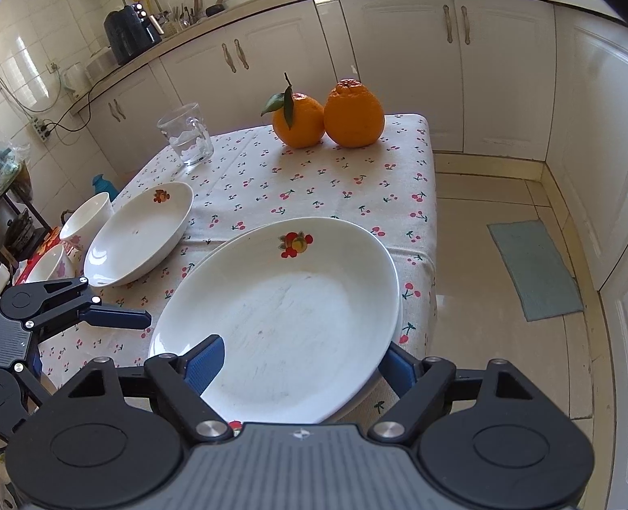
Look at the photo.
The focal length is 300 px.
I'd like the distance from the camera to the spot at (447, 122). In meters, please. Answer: 0.985
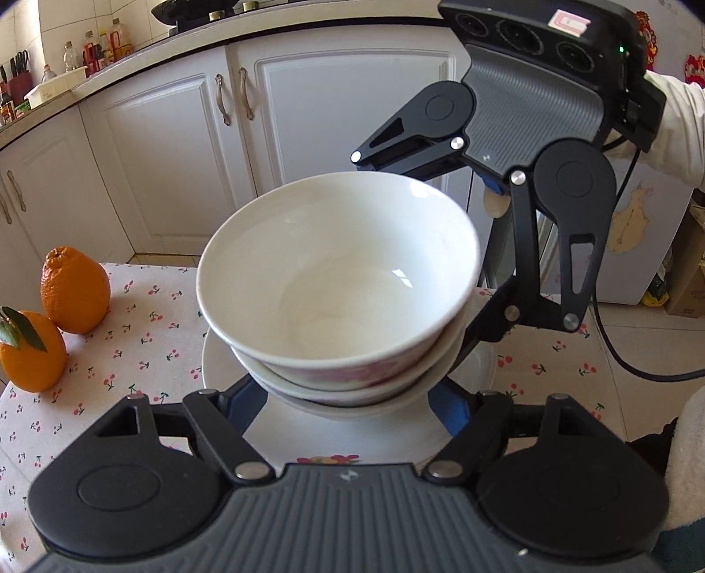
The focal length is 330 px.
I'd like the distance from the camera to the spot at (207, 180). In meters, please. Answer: 0.854
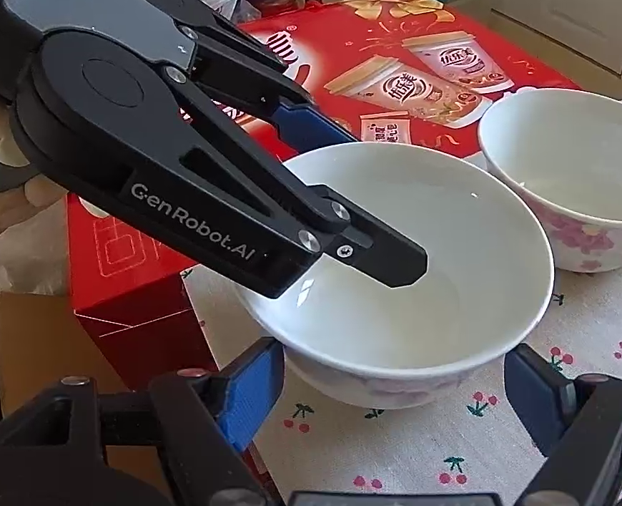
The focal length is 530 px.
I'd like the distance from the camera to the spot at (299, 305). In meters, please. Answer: 0.168
